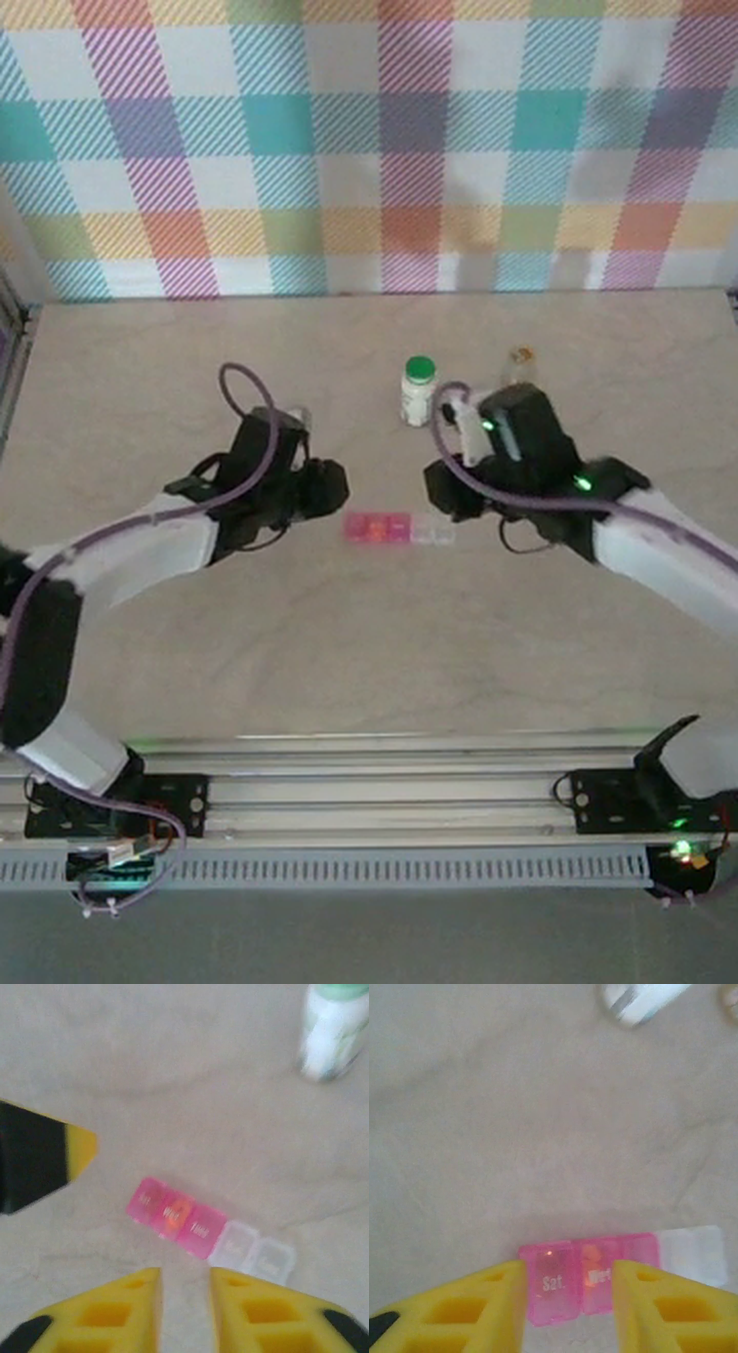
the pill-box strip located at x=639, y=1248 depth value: 19.7 cm
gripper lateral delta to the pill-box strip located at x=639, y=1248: 4.3 cm to the right
